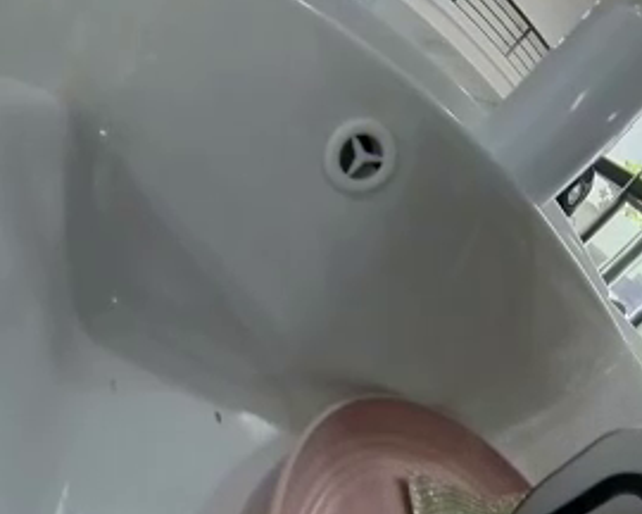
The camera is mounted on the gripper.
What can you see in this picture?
I can see the inside of a glossy pale basin with a round fitting in its wall, and a round dish with something textured on it at the bottom edge.

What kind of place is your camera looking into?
It is looking into a smooth, shiny sink or basin.

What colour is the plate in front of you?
Dull pink

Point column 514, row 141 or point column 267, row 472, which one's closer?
point column 267, row 472

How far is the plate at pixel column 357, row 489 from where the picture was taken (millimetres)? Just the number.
144

